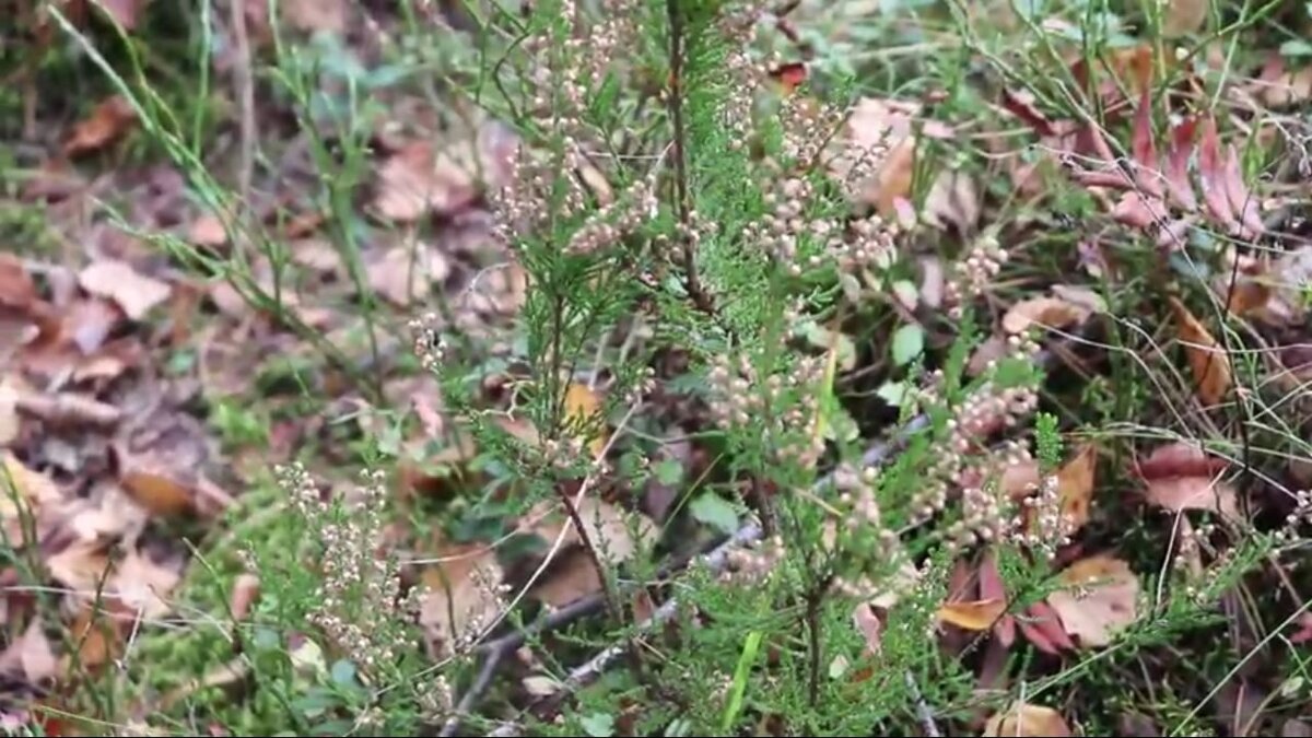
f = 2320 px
What would a ruler say the cluster of flower buds at pixel (x=973, y=273) is, lengthwise? Use a full sentence. The actual length of the cluster of flower buds at pixel (x=973, y=273) is close to 3.2 cm.
How far away does the cluster of flower buds at pixel (x=973, y=273) sit from the point where this was shot? Use a full sentence. The camera sees the cluster of flower buds at pixel (x=973, y=273) at a depth of 82.2 cm.
Camera distance of the fallen stick at pixel (x=670, y=605)? Use a full sentence. The distance from the camera to the fallen stick at pixel (x=670, y=605) is 101.9 cm.
Tell me the distance from the viewpoint to the yellow leaf at pixel (x=1202, y=356). Use a full sentence. Seen from the camera, the yellow leaf at pixel (x=1202, y=356) lies at a depth of 112.3 cm.
